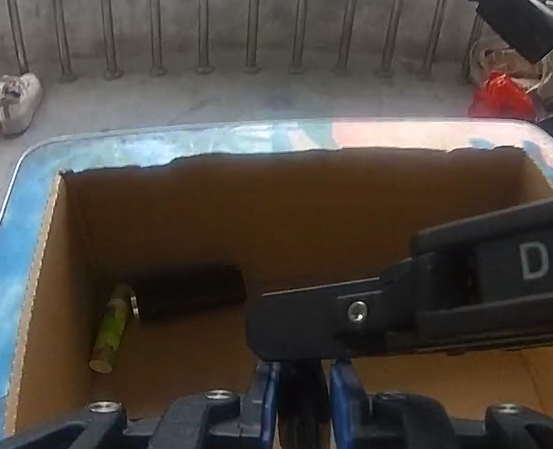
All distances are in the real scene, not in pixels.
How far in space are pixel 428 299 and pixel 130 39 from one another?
65.16 inches

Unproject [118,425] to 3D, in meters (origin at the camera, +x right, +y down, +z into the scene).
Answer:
(-0.031, 0.038, 0.092)

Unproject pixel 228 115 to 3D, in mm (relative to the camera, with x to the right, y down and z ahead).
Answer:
(-135, -304, 1439)

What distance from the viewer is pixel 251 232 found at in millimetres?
347

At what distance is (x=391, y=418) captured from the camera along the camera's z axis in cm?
9.5

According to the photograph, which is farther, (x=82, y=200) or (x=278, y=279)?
(x=278, y=279)

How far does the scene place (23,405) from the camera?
193mm

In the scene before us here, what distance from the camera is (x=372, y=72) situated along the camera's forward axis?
1663mm

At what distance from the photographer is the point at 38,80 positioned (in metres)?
1.45

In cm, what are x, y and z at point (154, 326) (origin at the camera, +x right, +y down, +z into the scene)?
(-8.4, 6.9, 34.9)

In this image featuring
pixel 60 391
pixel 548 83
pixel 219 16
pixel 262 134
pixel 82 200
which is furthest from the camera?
pixel 219 16

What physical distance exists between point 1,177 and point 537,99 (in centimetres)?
147.0

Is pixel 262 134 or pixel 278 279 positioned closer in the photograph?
pixel 278 279

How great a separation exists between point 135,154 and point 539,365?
15.45 inches

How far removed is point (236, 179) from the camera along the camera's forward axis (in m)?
0.32

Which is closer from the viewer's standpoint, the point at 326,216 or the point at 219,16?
the point at 326,216

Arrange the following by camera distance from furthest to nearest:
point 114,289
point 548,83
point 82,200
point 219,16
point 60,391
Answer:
point 219,16, point 548,83, point 114,289, point 82,200, point 60,391

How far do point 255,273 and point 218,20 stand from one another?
53.39 inches

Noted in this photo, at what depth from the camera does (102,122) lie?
4.555 ft

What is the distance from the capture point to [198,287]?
1.170ft

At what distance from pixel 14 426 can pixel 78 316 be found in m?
0.13

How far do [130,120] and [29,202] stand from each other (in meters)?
1.02

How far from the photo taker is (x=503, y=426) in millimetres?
83
